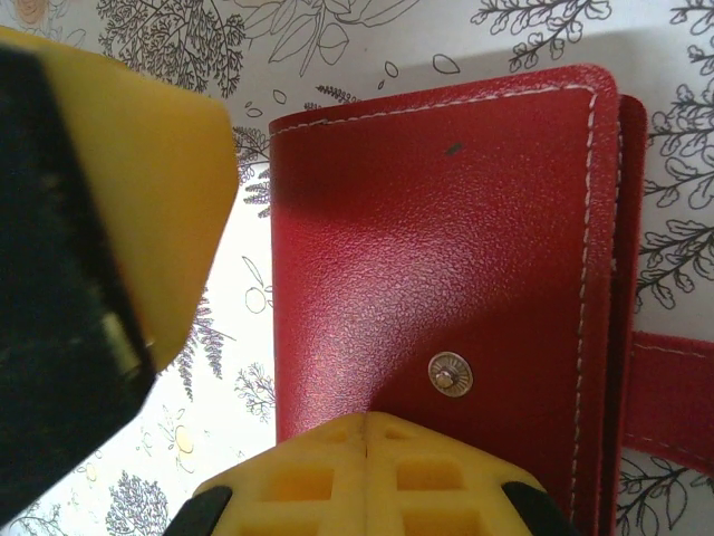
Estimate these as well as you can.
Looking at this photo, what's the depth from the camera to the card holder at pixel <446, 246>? 78 millimetres.
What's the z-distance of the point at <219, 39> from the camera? 129 millimetres.
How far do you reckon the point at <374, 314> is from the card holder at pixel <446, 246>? 21 millimetres.
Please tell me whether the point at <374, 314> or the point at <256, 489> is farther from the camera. The point at <374, 314>.
